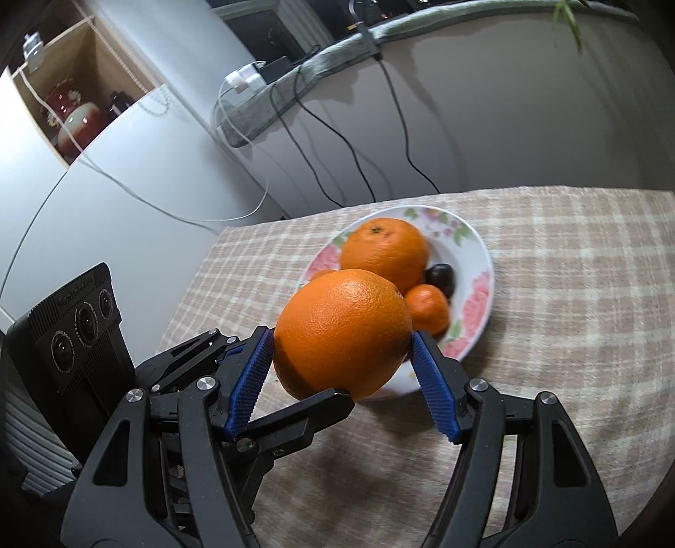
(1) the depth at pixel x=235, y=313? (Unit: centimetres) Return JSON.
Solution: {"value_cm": 35.2}
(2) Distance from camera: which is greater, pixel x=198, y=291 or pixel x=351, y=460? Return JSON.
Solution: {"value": "pixel x=198, y=291"}
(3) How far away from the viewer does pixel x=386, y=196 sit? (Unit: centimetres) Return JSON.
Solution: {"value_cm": 55.3}
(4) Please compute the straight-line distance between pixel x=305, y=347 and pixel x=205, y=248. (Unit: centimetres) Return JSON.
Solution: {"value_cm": 54.7}
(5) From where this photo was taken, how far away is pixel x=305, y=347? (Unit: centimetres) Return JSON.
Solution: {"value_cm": 10.6}
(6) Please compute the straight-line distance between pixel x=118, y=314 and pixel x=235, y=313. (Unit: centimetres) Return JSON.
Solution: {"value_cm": 23.6}
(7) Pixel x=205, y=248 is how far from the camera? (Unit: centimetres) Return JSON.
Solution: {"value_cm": 55.6}
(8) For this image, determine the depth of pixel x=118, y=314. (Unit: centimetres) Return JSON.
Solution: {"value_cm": 11.9}
